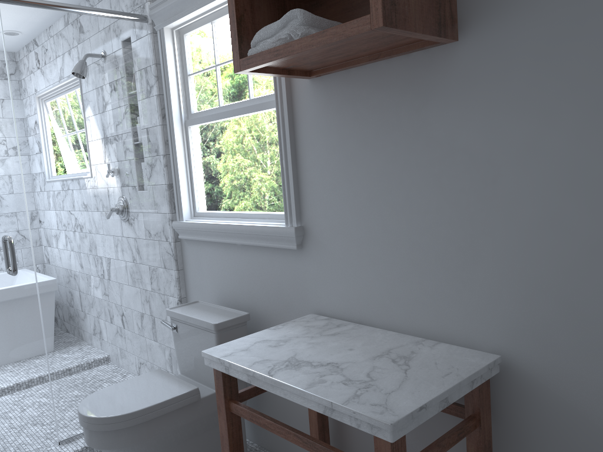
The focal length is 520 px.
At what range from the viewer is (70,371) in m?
5.11

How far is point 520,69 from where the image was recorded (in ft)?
4.70

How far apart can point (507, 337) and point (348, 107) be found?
0.95m

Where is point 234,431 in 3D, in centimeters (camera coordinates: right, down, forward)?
(-24, 72, 183)

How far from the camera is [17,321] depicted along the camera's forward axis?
5.17 metres

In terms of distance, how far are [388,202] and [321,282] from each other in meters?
0.49

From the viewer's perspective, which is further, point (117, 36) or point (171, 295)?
point (117, 36)

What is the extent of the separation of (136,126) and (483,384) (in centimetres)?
538

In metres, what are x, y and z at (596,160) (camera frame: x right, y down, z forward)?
(0.75, -0.16, 1.32)

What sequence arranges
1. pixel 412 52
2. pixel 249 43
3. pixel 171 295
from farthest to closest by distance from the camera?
1. pixel 171 295
2. pixel 249 43
3. pixel 412 52

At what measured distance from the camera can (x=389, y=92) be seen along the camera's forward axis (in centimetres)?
176

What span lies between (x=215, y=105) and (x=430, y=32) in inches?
535

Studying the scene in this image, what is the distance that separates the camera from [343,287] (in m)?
2.04

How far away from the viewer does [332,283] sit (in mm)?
2086

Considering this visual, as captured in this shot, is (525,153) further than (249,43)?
No

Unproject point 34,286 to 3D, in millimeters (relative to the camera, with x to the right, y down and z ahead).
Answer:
(-2740, 625, 5359)

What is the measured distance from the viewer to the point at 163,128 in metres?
2.85

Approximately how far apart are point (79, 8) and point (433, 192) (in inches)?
78.2

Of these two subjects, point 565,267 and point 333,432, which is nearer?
point 565,267

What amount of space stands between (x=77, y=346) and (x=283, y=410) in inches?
155

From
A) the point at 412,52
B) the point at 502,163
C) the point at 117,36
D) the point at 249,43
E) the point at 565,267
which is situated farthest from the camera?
the point at 117,36

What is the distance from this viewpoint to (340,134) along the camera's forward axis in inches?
76.7

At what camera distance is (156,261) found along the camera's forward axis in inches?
214
